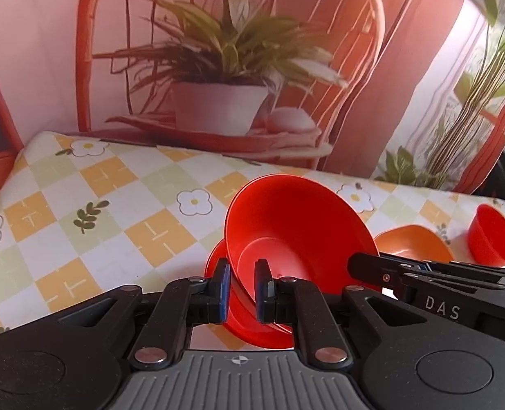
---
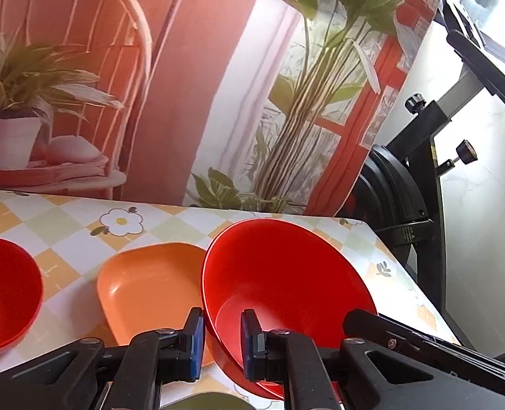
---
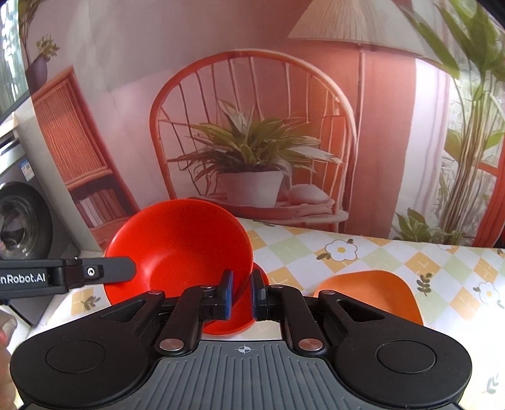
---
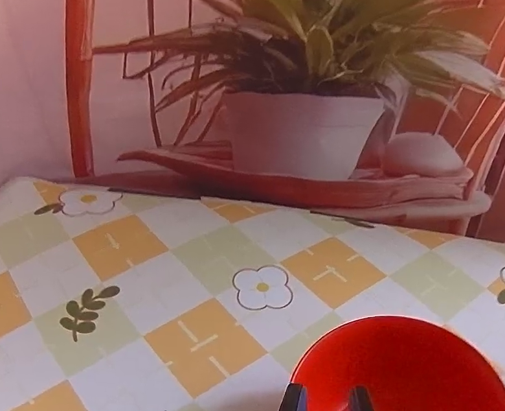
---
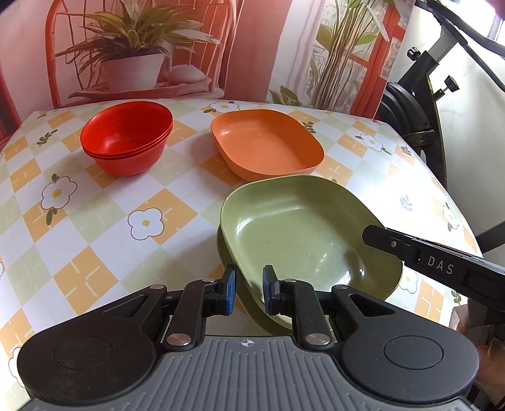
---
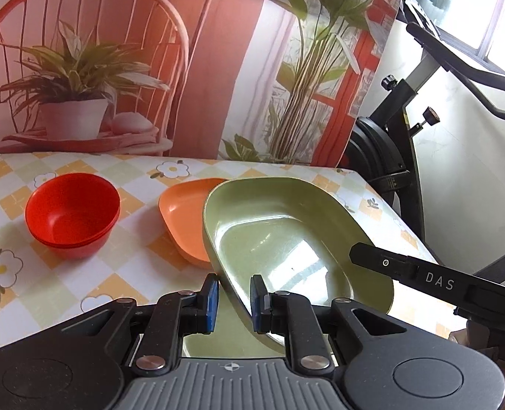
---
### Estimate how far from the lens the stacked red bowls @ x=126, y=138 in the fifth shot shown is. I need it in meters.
0.286 m

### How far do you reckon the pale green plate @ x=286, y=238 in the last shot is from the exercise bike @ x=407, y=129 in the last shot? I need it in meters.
0.718 m

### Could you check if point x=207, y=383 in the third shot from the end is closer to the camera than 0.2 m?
no

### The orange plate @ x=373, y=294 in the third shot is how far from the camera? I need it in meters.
0.287 m

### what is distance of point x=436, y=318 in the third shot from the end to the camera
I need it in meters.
0.315 m

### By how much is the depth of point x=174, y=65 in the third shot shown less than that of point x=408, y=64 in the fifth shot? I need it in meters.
0.234 m

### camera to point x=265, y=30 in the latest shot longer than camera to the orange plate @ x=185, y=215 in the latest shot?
yes

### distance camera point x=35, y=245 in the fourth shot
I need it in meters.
0.354 m

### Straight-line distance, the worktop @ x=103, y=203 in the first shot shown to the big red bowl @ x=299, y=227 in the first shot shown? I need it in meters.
0.227 m

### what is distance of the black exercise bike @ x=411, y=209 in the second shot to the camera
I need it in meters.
0.761 m

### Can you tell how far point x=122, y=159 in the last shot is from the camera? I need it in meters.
0.453 m

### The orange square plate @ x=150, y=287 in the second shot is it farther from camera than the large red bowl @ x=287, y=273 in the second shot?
yes

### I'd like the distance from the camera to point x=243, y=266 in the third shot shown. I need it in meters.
0.161 m

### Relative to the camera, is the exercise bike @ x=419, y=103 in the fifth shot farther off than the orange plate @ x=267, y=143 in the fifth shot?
yes

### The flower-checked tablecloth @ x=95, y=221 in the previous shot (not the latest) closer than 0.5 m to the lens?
yes

